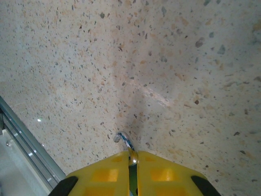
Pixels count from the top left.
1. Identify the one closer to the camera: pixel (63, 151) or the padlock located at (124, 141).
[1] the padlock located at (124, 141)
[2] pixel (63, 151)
1
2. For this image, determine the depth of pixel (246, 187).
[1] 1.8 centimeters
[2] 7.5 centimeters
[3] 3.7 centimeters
2
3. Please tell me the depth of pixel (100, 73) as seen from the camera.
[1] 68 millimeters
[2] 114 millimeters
2
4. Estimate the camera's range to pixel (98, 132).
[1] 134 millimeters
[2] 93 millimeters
1
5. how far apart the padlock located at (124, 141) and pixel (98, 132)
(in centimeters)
3.2 centimeters
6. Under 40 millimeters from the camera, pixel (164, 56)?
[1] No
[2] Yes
1
